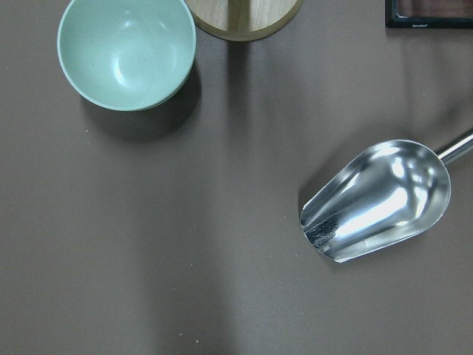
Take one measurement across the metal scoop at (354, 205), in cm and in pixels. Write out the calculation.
True size: about 14.9 cm
Edge pixels: (301, 224), (448, 172)
Apparent size = sqrt((448 - 301)^2 + (224 - 172)^2) = 156 px
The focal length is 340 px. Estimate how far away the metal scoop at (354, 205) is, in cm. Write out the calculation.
Distance from the camera = focal length * true size / apparent size = 340 * 14.9 / 156 = 32.5 cm
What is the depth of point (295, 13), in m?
0.38
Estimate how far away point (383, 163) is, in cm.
34.4
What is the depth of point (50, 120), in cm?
38.2
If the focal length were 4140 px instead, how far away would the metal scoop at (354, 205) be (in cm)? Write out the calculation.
Distance from the camera = focal length * true size / apparent size = 4140 * 14.9 / 156 = 395.4 cm
